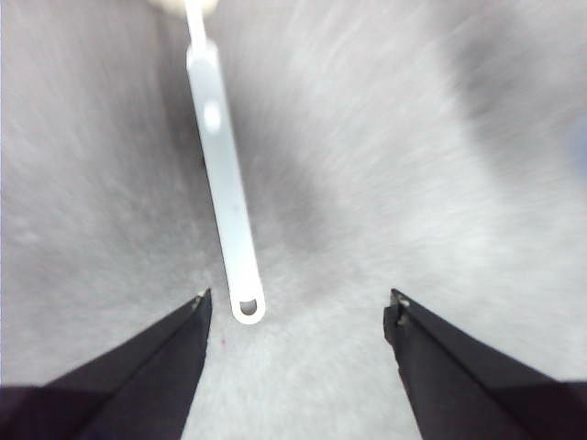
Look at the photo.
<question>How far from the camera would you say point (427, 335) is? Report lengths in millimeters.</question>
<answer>approx. 101 mm</answer>
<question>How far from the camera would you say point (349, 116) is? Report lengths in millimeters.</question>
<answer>approx. 297 mm</answer>
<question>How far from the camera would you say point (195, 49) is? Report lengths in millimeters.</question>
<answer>approx. 276 mm</answer>
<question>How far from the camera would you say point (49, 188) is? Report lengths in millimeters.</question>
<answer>approx. 241 mm</answer>
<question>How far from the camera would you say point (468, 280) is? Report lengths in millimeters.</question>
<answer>approx. 297 mm</answer>
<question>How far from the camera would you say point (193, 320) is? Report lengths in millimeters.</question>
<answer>approx. 112 mm</answer>
